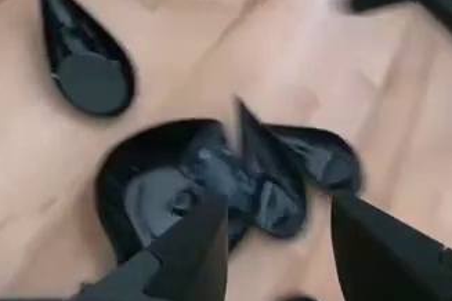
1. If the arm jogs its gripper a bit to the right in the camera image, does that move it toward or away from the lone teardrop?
away from
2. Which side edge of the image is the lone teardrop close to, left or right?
left
